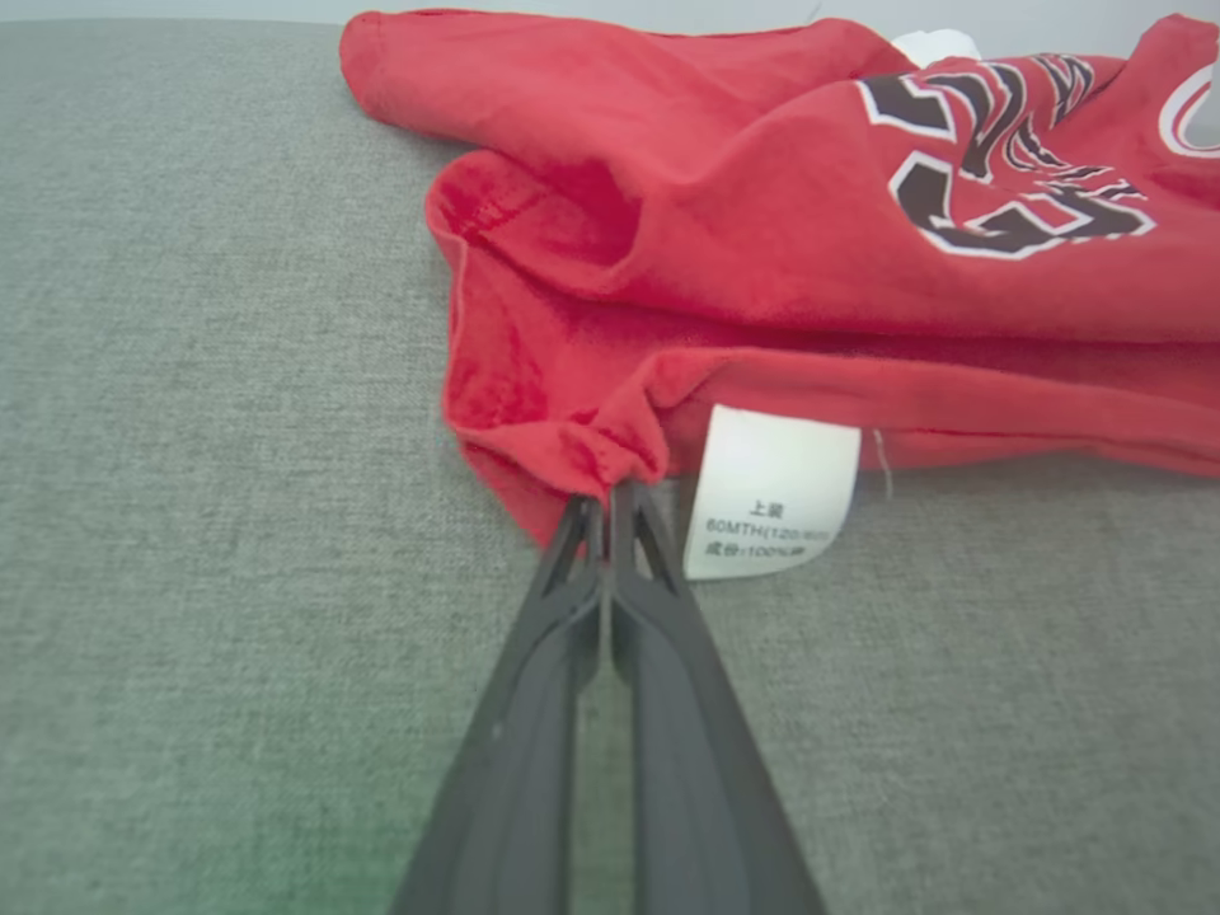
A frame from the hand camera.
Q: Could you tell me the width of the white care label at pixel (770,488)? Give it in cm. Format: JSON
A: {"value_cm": 3}
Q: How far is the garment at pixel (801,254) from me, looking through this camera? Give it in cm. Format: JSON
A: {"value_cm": 13}
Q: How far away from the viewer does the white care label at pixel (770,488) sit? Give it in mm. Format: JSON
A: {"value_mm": 112}
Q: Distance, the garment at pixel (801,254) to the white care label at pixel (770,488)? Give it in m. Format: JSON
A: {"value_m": 0.05}
